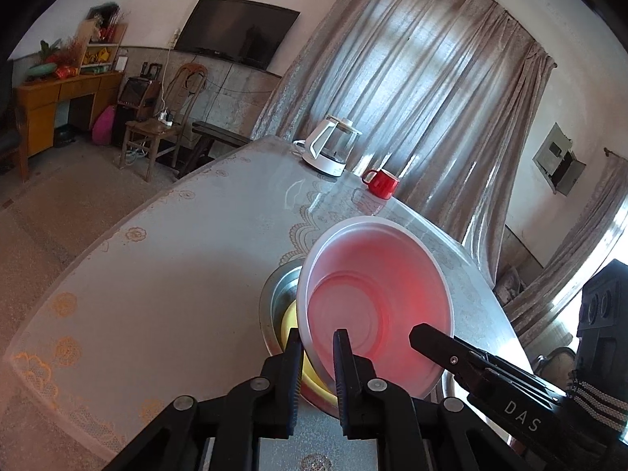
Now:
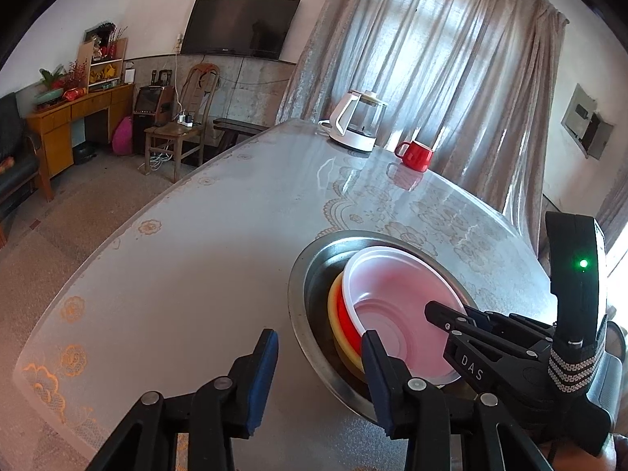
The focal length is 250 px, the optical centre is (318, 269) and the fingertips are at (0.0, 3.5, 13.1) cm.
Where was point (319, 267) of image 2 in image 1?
[283, 288]
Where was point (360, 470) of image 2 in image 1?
[312, 457]
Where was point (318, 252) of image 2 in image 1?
[284, 275]
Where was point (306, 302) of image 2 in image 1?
[272, 316]
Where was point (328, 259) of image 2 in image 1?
[291, 281]
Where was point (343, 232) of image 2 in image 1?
[305, 256]
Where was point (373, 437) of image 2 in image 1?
[323, 430]
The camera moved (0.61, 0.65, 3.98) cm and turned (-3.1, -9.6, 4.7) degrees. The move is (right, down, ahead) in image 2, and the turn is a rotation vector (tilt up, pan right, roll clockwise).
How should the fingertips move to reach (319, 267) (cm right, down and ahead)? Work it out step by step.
Match in image 1: (283, 288)
Lens distortion: small
Corrected for the turn = (283, 288) rotated by (3.1, 9.6, -4.7) degrees = (326, 275)
Shift in y = 275 − 267 = 8 px, too small to triangulate
Estimated depth ≈ 17.8 cm
Right of the camera = (x − centre x) × depth / focal length = (319 − 318) × 17.8 / 250 = 0.1 cm
Down from the camera = (y − centre y) × depth / focal length = (267 − 269) × 17.8 / 250 = -0.1 cm
Offset = (right, down, depth) − fingertips = (0.1, -0.1, 17.8) − (0.0, 3.5, 13.1) = (0.1, -3.6, 4.7) cm
Is that point where the fingertips would close? no
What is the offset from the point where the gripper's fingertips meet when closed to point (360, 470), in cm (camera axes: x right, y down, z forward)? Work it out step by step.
Match in image 1: (312, 457)
Lens distortion: too large to triangulate
Estimated depth ≈ 12.3 cm
Right of the camera ≈ 2.8 cm
Down from the camera ≈ 13.2 cm
Offset = (right, down, depth) − fingertips = (2.8, 13.2, 12.3) − (0.0, 3.5, 13.1) = (2.8, 9.7, -0.8) cm
Is that point where the fingertips would close? no
